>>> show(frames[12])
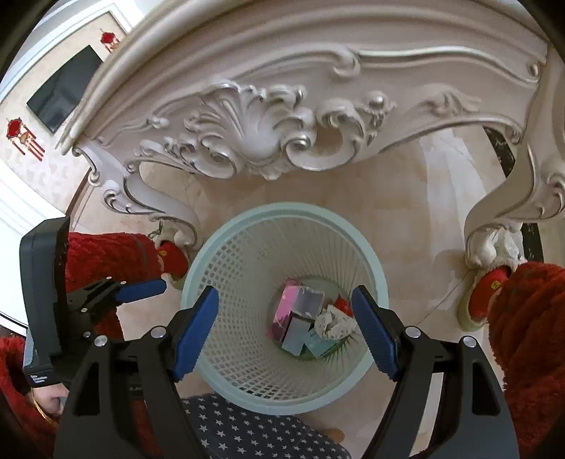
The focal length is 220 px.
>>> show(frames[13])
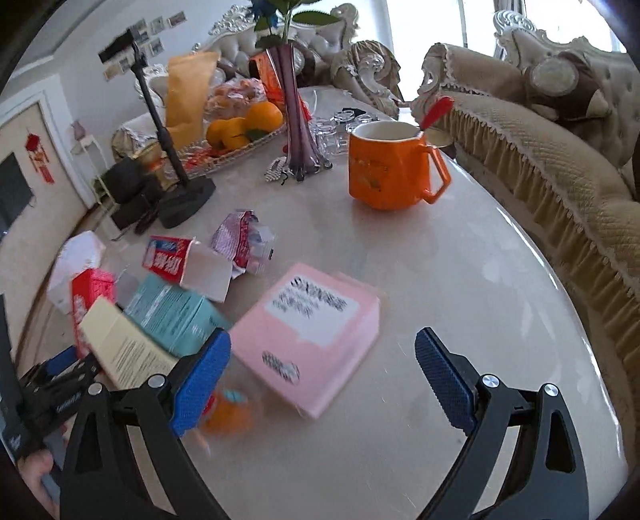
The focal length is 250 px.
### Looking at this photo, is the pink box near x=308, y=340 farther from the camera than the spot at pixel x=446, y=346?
No.

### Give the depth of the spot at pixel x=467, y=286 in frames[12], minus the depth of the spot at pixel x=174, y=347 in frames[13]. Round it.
20 cm.

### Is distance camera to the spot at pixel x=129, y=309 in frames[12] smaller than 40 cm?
No.

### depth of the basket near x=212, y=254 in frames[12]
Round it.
28 cm.

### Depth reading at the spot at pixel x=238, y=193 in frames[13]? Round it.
35 cm.

